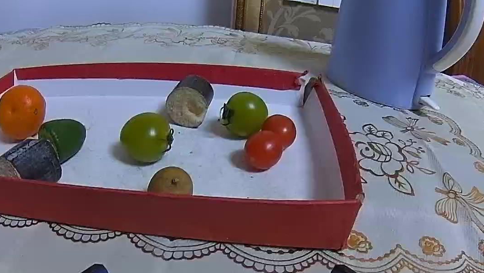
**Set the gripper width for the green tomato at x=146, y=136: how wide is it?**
0.034 metres

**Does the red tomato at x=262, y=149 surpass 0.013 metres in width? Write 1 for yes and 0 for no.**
1

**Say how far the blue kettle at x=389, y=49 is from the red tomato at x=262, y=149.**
0.240 metres

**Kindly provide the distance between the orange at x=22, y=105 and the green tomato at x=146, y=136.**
0.115 metres

